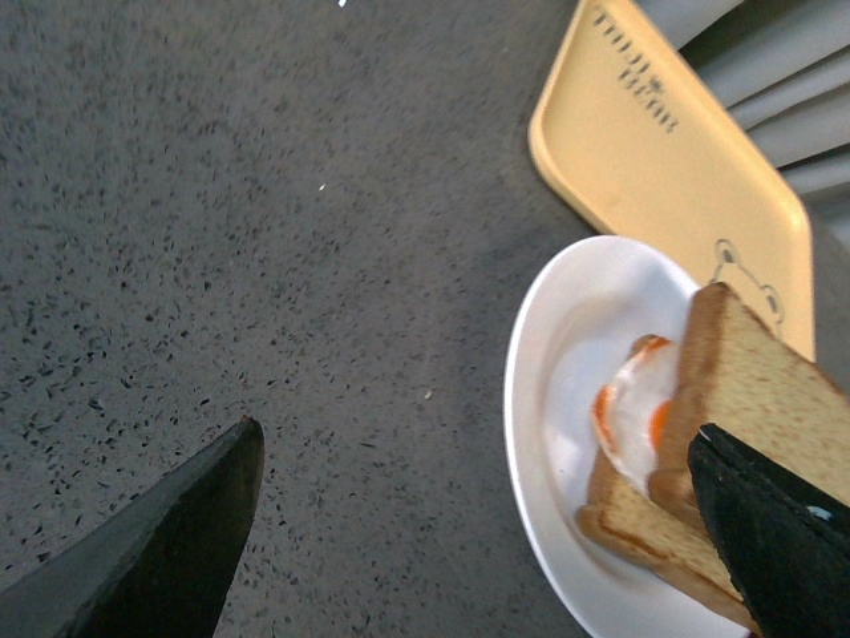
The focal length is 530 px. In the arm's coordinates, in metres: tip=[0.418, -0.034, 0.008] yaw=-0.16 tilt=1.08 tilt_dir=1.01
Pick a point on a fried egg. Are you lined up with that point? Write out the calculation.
Fried egg: at (632, 404)
Spot straight below the gripper: (267, 486)
Offset right in the picture ≈ 0.156 m
Offset up in the picture ≈ 0.049 m
Picture right, in the arm's axes = (cos(yaw), sin(yaw)) = (cos(-0.16), sin(-0.16)) = (0.987, -0.159)
Picture up, in the arm's axes = (-sin(yaw), cos(yaw)) = (0.159, 0.987)
Move = offset right * picture right + offset up * picture up = 0.156 * (0.987, -0.159) + 0.049 * (0.159, 0.987) = (0.162, 0.024) m
Target = tip + move = (0.418, -0.034) + (0.162, 0.024) = (0.580, -0.010) m
Distance to move = sqrt(0.162^2 + 0.024^2) = 0.164 m
Lined up (within 0.02 m)? 0.164 >= 0.02, so no
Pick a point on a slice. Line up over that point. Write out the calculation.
Slice: at (745, 382)
Spot straight below the gripper: (267, 486)
Offset right in the picture ≈ 0.182 m
Offset up in the picture ≈ 0.054 m
Picture right, in the arm's axes = (cos(yaw), sin(yaw)) = (cos(-0.16), sin(-0.16)) = (0.987, -0.159)
Picture up, in the arm's axes = (-sin(yaw), cos(yaw)) = (0.159, 0.987)
Move = offset right * picture right + offset up * picture up = 0.182 * (0.987, -0.159) + 0.054 * (0.159, 0.987) = (0.188, 0.024) m
Target = tip + move = (0.418, -0.034) + (0.188, 0.024) = (0.606, -0.010) m
Distance to move = sqrt(0.188^2 + 0.024^2) = 0.190 m
Lined up before moving (within 0.02 m)? 0.190 >= 0.02, so no
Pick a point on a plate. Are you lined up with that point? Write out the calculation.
Plate: at (608, 291)
Spot straight below the gripper: (267, 486)
Offset right in the picture ≈ 0.150 m
Offset up in the picture ≈ 0.106 m
Picture right, in the arm's axes = (cos(yaw), sin(yaw)) = (cos(-0.16), sin(-0.16)) = (0.987, -0.159)
Picture up, in the arm's axes = (-sin(yaw), cos(yaw)) = (0.159, 0.987)
Move = offset right * picture right + offset up * picture up = 0.150 * (0.987, -0.159) + 0.106 * (0.159, 0.987) = (0.165, 0.081) m
Target = tip + move = (0.418, -0.034) + (0.165, 0.081) = (0.583, 0.047) m
Distance to move = sqrt(0.165^2 + 0.081^2) = 0.184 m
Lined up (within 0.02 m)? 0.184 >= 0.02, so no
